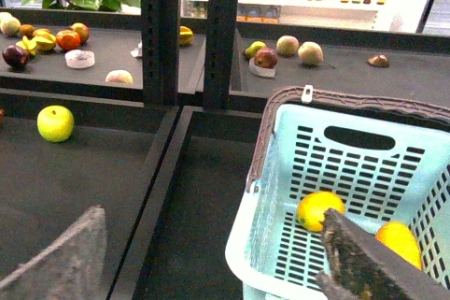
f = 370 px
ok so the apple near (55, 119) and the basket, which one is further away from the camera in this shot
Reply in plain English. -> the apple
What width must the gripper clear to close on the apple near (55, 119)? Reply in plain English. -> Approximately 8.2 cm.
